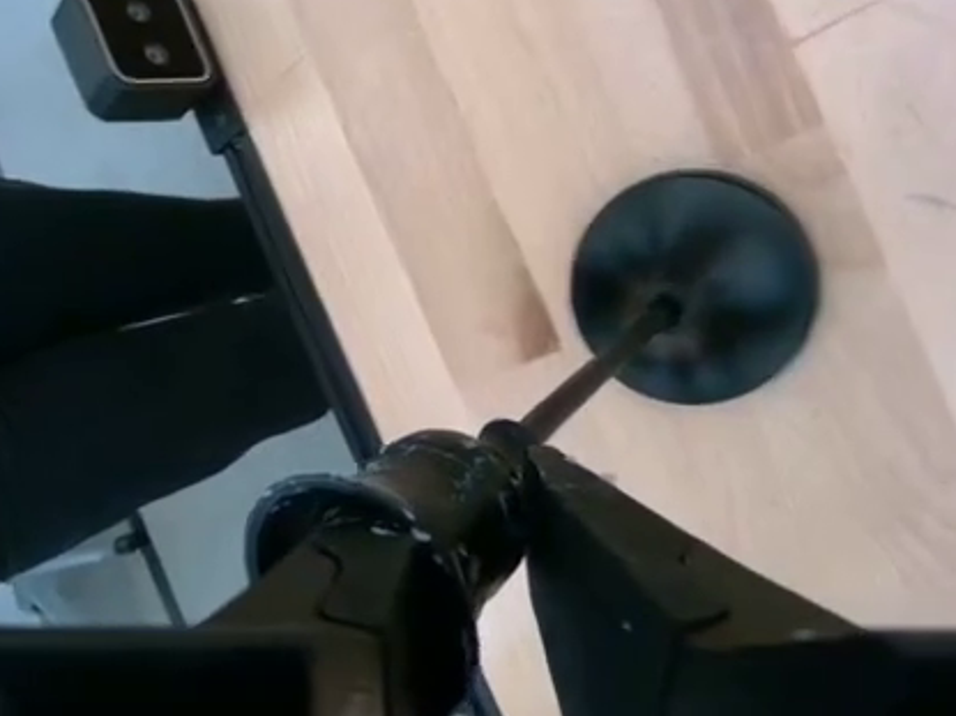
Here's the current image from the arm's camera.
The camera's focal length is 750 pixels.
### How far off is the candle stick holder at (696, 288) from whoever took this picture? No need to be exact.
0.20 metres

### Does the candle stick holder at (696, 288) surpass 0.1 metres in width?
no

